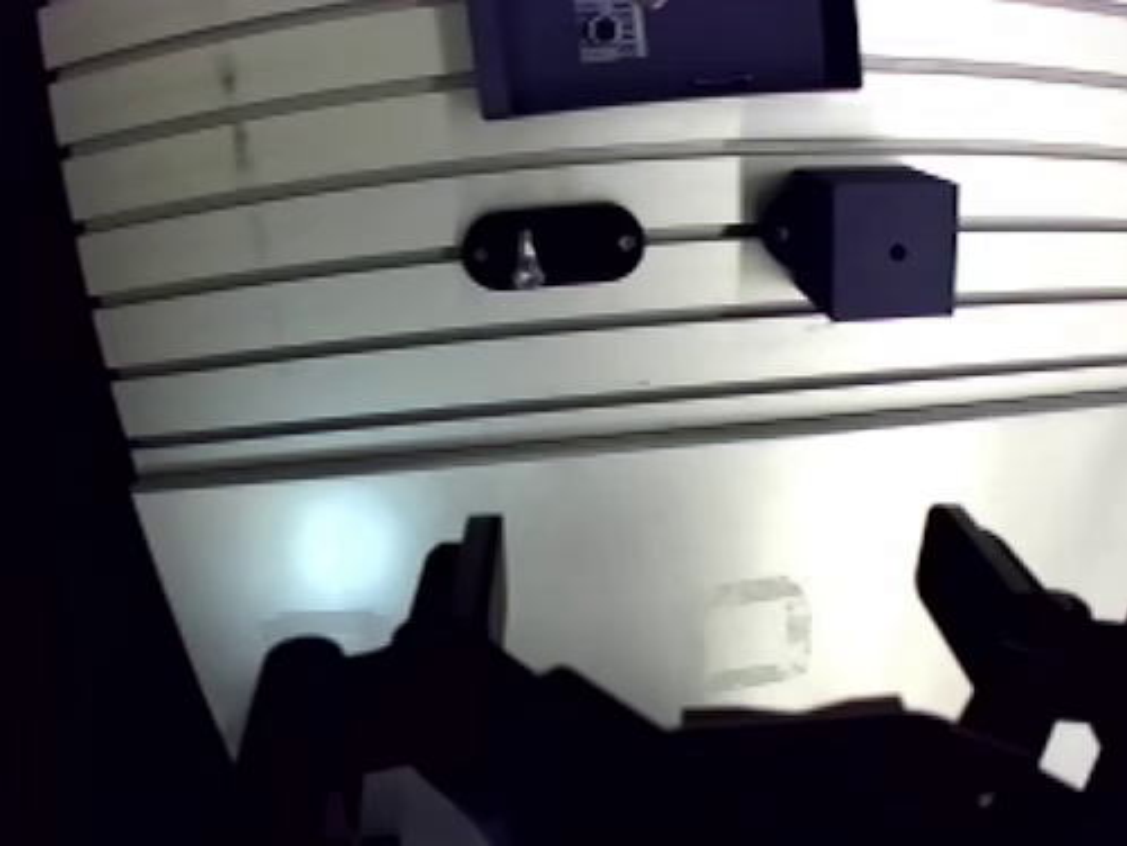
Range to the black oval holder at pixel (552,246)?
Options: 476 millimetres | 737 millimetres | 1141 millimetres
476 millimetres
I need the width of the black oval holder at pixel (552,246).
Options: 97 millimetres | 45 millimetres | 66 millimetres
45 millimetres
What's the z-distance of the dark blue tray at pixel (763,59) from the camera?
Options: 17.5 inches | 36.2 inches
17.5 inches
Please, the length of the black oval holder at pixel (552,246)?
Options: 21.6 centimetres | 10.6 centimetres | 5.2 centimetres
10.6 centimetres
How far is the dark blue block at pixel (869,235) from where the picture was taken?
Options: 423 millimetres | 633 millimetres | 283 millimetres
423 millimetres
